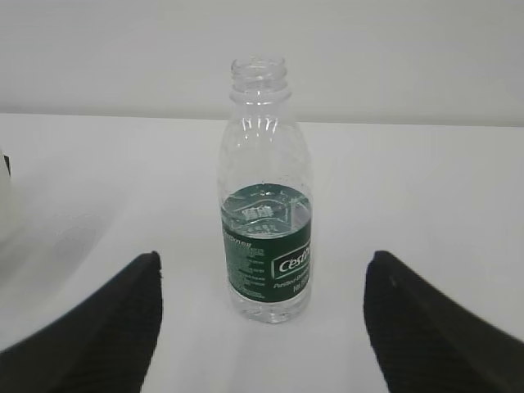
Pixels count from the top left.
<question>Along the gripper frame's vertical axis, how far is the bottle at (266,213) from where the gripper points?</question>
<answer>down 4.7 cm</answer>
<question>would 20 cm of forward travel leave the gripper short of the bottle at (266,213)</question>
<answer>no</answer>
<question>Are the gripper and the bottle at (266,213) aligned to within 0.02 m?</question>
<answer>no</answer>
